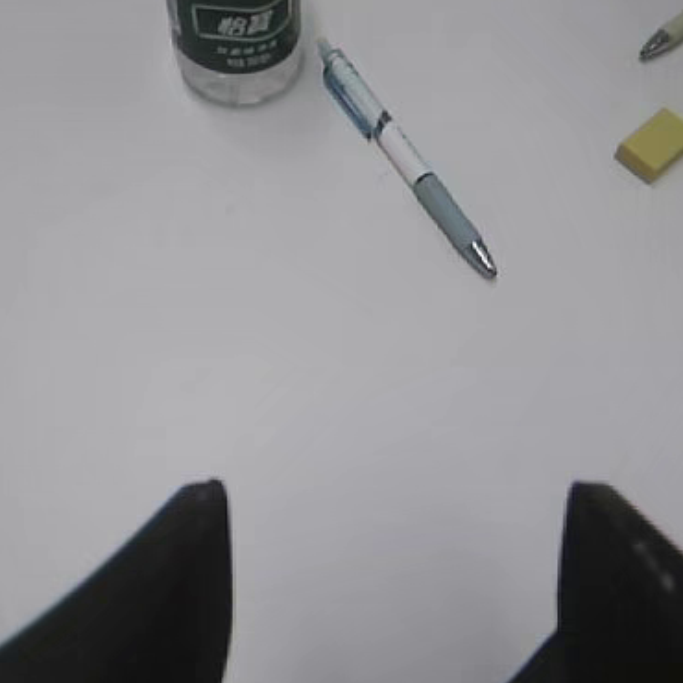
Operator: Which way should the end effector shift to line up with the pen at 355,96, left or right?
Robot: Left!
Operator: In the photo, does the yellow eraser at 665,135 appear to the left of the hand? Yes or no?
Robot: no
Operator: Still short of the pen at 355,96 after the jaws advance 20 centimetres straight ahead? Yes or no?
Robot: yes
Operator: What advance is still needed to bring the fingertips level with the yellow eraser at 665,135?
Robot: Roughly 32.1 centimetres.
